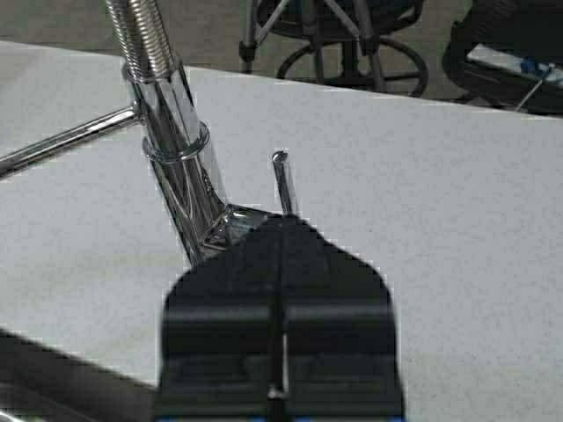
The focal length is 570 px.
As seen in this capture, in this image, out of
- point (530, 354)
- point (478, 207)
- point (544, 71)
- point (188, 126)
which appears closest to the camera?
point (188, 126)

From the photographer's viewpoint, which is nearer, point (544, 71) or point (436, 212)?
point (436, 212)

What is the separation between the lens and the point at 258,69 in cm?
218.6

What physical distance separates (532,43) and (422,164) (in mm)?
843

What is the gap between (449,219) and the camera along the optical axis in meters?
0.596

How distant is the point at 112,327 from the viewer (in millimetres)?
538

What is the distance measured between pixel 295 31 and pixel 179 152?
1186 millimetres

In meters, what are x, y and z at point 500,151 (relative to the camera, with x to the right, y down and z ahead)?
(0.230, -0.056, 0.665)

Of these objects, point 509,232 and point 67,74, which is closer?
point 509,232

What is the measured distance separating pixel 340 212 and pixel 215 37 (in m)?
1.932

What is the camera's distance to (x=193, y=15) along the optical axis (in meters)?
2.536

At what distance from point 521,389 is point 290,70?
1836 millimetres

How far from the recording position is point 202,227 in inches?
14.03

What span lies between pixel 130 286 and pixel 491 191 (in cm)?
39.6

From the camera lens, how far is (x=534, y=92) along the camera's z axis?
3.970 feet

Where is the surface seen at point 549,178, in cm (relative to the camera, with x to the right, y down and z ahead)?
(27.1, -2.3, 62.6)

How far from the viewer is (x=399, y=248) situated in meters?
0.573

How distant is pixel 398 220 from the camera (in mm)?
602

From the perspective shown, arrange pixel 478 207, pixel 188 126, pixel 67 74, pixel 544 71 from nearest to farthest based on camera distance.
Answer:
pixel 188 126 < pixel 478 207 < pixel 67 74 < pixel 544 71

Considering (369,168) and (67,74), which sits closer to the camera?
(369,168)

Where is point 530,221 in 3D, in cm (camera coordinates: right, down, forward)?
(23.2, 2.3, 58.3)

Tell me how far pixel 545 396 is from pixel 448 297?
11.7 cm

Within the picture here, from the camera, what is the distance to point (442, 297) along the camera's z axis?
1.726 ft
